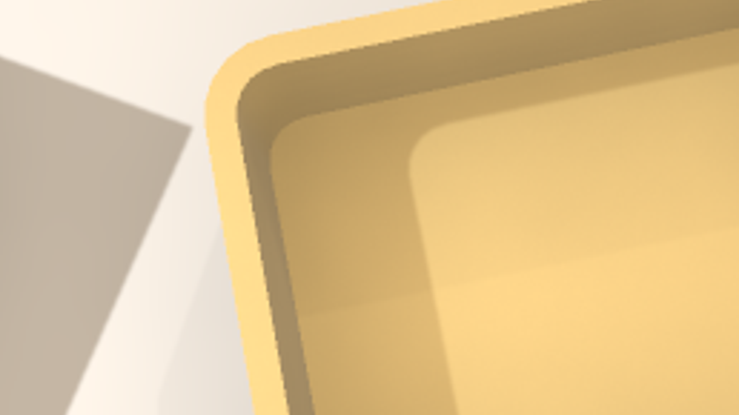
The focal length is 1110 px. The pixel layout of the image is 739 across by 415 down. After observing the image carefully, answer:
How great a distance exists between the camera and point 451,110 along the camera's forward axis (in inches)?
8.38

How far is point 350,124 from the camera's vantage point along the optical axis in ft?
0.704

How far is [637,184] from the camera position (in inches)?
8.06

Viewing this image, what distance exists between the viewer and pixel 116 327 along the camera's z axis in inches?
8.39

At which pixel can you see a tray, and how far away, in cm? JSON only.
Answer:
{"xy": [631, 267], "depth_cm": 20.1}

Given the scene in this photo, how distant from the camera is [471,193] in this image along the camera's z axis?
208 millimetres

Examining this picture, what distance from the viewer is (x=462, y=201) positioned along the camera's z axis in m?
0.208
